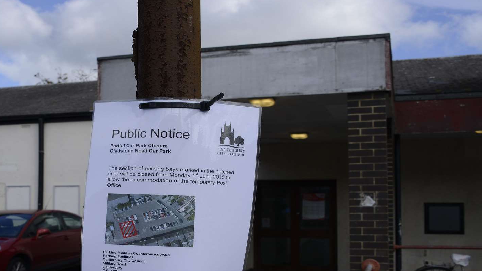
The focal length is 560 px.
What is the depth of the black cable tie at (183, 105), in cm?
234.6
